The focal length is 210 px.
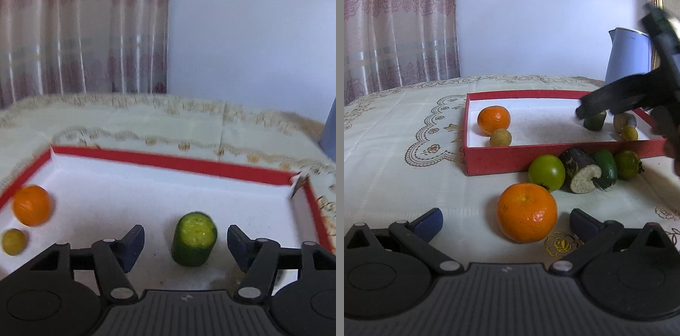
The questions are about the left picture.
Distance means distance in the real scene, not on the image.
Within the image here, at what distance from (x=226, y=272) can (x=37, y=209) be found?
179mm

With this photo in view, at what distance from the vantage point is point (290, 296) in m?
0.046

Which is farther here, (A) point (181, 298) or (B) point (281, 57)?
(B) point (281, 57)

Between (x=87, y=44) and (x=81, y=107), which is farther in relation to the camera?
(x=87, y=44)

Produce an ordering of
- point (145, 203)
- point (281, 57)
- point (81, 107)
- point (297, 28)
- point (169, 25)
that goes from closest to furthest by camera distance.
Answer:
1. point (145, 203)
2. point (81, 107)
3. point (297, 28)
4. point (281, 57)
5. point (169, 25)

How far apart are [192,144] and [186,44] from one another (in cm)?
94.7

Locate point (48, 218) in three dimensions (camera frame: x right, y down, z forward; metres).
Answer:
(-0.125, 0.050, 0.200)

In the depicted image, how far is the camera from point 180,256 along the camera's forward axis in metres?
0.158

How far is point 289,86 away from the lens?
0.818m

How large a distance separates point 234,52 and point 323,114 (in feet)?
1.660

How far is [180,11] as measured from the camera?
0.949 m

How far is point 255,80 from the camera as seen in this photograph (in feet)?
2.986

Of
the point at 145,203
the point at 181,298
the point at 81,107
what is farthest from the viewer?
the point at 81,107

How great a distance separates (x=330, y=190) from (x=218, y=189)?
0.173m

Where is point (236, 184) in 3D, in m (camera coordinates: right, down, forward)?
(0.075, 0.017, 0.228)

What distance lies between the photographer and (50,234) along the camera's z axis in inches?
7.23

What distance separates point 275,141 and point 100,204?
0.308 m

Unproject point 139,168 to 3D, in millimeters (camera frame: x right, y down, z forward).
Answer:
(-32, 1, 246)

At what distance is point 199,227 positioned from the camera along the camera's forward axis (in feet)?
0.513

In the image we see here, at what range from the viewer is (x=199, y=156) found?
0.301 metres

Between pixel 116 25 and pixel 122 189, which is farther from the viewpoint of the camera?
pixel 116 25

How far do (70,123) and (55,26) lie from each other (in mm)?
648

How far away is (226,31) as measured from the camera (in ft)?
2.851
